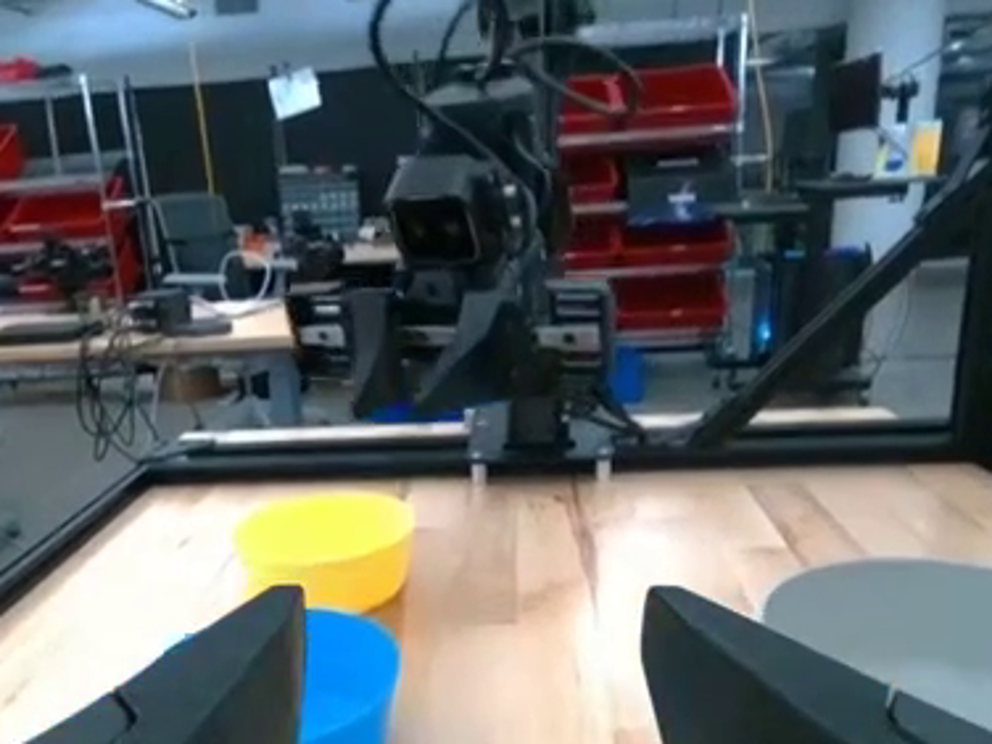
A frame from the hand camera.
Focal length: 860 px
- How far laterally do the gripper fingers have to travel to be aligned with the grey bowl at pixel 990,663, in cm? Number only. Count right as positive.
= +26.8
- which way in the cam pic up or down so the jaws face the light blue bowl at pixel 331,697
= down
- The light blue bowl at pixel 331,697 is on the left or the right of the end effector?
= left
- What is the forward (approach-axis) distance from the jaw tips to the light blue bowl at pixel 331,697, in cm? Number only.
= 27.1
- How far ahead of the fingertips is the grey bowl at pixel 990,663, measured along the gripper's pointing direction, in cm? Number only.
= 25.3
